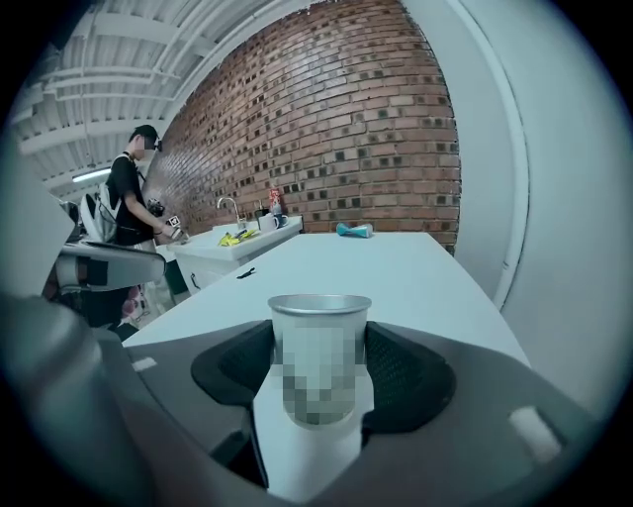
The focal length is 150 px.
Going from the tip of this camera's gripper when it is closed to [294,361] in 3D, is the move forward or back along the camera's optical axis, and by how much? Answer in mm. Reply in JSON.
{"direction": "back", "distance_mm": 40}

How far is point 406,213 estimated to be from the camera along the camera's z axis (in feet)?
2.098

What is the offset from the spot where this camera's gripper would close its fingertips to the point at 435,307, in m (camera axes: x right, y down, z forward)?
(0.183, 0.034, 0.075)

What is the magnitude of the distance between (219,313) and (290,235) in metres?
0.597

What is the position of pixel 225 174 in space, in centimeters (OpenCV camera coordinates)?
(-75.7, -60.9, 102.1)

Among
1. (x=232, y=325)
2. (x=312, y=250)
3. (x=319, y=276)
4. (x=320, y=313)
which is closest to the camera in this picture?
(x=320, y=313)

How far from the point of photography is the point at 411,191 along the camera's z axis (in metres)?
0.595

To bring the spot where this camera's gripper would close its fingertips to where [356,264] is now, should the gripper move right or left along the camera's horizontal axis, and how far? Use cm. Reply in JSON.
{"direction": "right", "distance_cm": 10.0}

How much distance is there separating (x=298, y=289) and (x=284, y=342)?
8.47 inches

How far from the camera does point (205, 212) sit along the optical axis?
51.60 inches

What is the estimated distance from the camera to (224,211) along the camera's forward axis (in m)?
1.167

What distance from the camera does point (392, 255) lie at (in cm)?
37.6

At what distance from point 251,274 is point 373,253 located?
13.36 inches

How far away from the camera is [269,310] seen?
0.758 feet

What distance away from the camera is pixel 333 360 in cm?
6.5

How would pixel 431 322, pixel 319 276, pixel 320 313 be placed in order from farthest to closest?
pixel 319 276 → pixel 431 322 → pixel 320 313

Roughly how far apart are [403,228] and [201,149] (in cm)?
181.3

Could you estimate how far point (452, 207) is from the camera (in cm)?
53.5

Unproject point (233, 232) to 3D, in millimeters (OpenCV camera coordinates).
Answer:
(-632, -131, 1027)

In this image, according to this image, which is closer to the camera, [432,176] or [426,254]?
[426,254]

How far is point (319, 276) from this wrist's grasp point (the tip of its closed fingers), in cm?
21.5

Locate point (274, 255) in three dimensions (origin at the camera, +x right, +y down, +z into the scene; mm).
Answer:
(-146, 21, 485)

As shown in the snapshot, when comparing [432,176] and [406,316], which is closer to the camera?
[406,316]

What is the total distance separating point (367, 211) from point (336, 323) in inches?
28.57

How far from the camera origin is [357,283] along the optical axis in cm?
27.8

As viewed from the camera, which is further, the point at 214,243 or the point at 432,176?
the point at 214,243

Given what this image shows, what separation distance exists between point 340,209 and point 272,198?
0.395 meters
